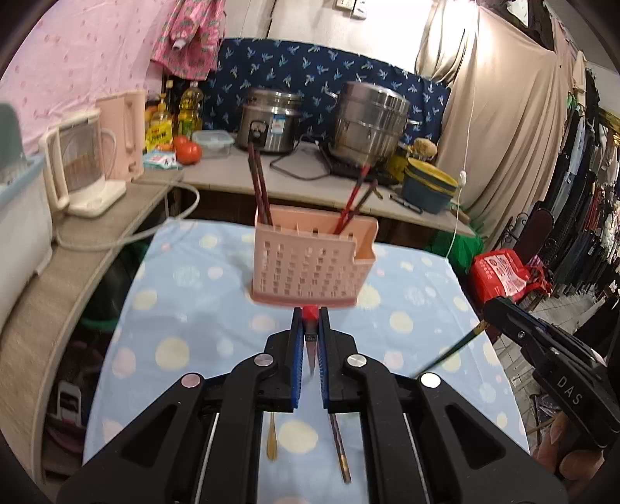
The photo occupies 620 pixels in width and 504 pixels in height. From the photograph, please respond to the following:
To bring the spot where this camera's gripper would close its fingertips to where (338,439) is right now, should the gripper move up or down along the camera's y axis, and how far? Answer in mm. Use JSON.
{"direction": "down", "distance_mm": 198}

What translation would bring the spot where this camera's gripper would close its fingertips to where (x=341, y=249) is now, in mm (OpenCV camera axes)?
(43, -37, 196)

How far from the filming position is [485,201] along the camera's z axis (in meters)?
1.11

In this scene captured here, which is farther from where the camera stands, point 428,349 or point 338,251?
point 428,349

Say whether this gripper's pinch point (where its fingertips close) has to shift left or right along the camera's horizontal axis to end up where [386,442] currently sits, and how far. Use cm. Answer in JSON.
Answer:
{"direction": "right", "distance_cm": 1.8}

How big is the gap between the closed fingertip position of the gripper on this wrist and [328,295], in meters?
0.26

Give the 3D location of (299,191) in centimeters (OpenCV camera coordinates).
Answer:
(-3.1, -17.5, 68.0)

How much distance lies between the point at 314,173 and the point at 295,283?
0.57m

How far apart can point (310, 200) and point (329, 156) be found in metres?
0.33

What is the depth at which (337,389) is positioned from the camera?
0.07m

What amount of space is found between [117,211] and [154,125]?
45.1cm

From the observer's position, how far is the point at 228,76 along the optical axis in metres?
0.86

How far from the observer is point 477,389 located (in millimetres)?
298

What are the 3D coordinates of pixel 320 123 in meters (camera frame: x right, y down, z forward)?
(0.050, -0.650, 1.092)

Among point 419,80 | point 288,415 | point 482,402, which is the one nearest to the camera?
point 288,415

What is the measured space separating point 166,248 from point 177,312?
0.16 meters

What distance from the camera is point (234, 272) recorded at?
422mm

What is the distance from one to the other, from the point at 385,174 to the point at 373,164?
77mm

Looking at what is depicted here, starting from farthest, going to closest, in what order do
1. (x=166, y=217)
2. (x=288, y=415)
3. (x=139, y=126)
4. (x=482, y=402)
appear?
1. (x=166, y=217)
2. (x=139, y=126)
3. (x=482, y=402)
4. (x=288, y=415)

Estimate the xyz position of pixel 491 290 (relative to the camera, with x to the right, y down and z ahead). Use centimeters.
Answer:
(81.8, 17.5, 84.0)

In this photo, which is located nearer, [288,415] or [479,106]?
[288,415]

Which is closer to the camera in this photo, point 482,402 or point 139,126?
point 482,402

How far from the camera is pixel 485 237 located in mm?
1168

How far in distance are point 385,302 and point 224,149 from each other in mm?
725

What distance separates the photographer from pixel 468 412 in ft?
0.15

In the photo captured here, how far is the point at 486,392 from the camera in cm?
29.2

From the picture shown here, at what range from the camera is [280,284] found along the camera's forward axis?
0.36 m
